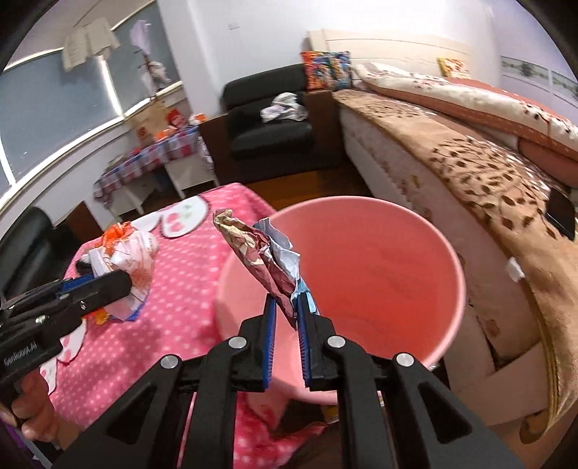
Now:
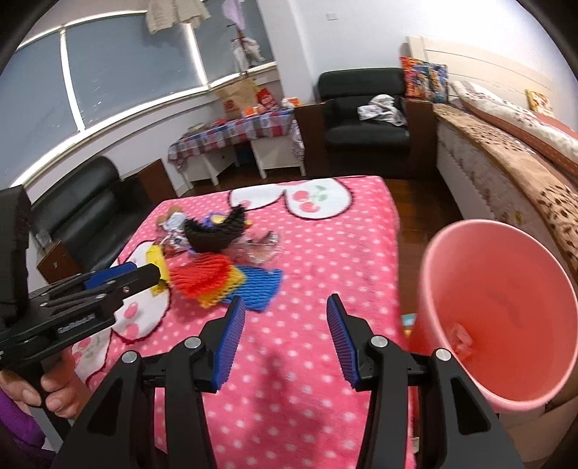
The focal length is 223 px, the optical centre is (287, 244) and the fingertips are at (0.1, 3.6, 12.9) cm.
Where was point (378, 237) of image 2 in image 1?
[216, 242]
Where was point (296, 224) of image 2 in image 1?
[165, 244]
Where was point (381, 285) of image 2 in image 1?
[207, 284]
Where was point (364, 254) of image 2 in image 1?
[203, 259]
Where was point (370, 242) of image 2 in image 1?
[209, 248]
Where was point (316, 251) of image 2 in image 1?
[173, 265]
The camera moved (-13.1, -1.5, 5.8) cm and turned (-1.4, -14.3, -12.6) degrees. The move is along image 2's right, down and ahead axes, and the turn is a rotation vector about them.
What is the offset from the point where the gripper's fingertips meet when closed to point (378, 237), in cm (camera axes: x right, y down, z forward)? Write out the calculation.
Same point in image 1: (216, 242)
Lens distortion: too large to triangulate
Depth by eye ≈ 25.7 cm
Right of the camera ≈ 11.2 cm
Down from the camera ≈ -0.9 cm
Offset = (right, down, depth) - fingertips = (11.2, -0.9, 25.7) - (0.1, 3.6, 12.9) = (11.1, -4.5, 12.8) cm
Between the fingers? no
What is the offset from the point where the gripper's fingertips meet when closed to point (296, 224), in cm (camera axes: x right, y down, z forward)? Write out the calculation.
Same point in image 1: (165, 244)
Lens distortion: too large to triangulate
Depth by eye ≈ 33.3 cm
Right of the camera = (x - centre x) · depth / focal length = (296 - 287) · 33.3 / 223 = 1.3 cm
Down from the camera = (y - centre y) · depth / focal length = (224 - 244) · 33.3 / 223 = -3.0 cm
Offset = (right, down, depth) - fingertips = (1.3, -3.0, 33.3) - (0.1, 3.6, 12.9) = (1.2, -6.6, 20.4) cm
Between the fingers? no
